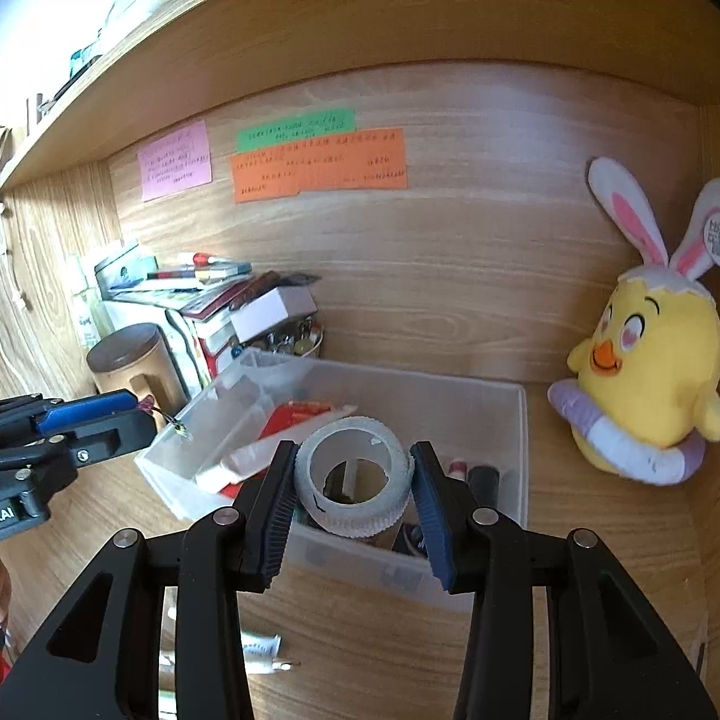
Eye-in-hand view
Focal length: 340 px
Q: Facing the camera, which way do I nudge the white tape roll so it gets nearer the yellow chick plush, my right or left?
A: left
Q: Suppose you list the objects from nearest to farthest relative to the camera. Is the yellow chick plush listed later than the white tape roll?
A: yes
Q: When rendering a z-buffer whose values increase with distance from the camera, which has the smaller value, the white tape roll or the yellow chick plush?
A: the white tape roll
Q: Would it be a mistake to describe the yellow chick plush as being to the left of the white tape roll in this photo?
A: yes
